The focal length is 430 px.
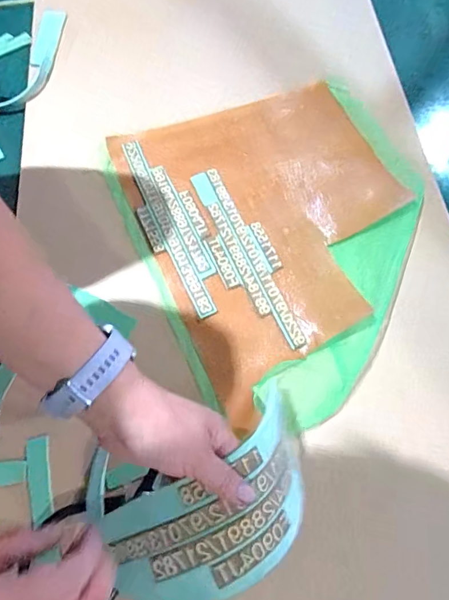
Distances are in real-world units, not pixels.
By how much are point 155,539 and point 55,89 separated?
0.885m

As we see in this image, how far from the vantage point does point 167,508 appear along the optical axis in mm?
333

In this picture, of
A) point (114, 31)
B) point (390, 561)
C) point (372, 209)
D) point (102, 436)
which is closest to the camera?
point (102, 436)

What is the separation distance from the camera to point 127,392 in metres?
0.286

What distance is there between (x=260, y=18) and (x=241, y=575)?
770mm

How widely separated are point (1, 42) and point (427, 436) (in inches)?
29.94

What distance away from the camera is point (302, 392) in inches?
18.14

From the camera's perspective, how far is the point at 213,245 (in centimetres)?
51.3

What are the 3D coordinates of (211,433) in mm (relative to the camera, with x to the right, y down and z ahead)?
(-9, 94, 315)

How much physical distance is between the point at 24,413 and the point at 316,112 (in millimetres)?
515

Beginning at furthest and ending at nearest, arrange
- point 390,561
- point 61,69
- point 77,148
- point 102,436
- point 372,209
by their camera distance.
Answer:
1. point 77,148
2. point 61,69
3. point 372,209
4. point 390,561
5. point 102,436

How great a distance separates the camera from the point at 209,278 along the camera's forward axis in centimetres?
50.1

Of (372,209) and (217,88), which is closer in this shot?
(372,209)

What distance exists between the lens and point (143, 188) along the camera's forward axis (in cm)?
53.4

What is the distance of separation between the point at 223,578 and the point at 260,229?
0.351 m

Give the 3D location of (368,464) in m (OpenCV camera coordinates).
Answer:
(0.147, 0.165, 0.450)

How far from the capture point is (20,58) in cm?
61.6

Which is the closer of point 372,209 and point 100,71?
point 372,209

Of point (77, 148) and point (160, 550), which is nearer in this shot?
point (160, 550)

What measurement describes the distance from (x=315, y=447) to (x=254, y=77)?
65.2 centimetres

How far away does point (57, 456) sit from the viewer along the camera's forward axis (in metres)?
0.440

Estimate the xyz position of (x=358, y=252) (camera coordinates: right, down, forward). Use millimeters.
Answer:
(161, -58, 514)

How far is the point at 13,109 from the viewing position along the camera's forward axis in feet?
1.866
